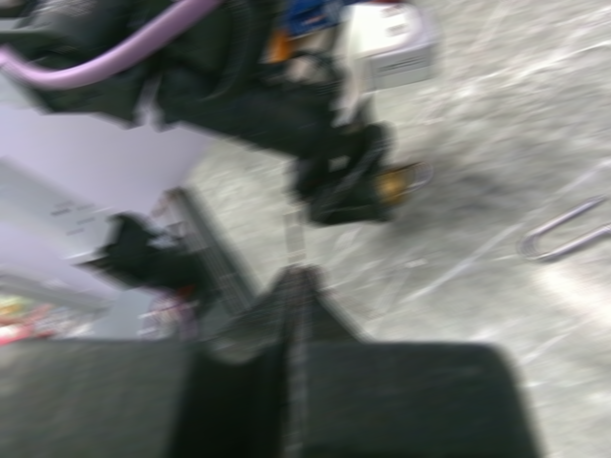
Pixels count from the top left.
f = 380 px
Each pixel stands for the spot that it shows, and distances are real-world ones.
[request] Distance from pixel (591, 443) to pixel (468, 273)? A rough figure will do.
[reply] 116 millimetres
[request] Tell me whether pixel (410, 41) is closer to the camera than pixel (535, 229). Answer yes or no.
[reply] Yes
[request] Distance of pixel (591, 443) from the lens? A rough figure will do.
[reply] 190 millimetres
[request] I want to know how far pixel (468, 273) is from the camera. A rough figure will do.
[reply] 272 millimetres
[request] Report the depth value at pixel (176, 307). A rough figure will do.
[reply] 557 millimetres
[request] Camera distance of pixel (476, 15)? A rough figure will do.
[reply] 373 millimetres
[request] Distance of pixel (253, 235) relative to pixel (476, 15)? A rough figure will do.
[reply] 357 millimetres
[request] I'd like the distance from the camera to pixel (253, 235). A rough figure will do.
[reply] 506 millimetres
